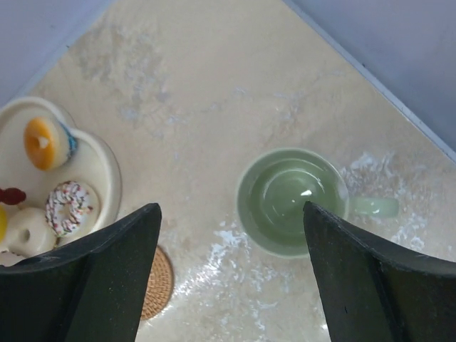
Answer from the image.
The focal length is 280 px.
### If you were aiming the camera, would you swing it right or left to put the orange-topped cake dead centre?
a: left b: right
a

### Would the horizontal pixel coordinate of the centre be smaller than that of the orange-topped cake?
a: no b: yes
a

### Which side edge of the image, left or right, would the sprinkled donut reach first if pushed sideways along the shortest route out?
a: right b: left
b

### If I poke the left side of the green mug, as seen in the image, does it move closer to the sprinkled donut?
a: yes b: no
b

